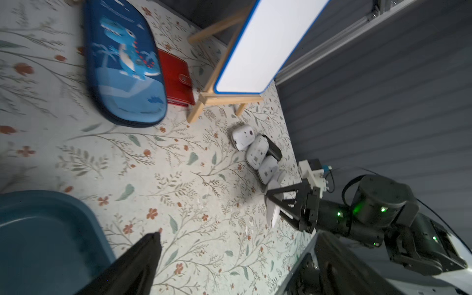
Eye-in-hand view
Would a rightward sideways sweep of the gripper, in the camera's view, be the direction that could clip the white mouse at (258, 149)? yes
Were the white mouse dragged directly toward the gripper, would it drift right or left in this view? left
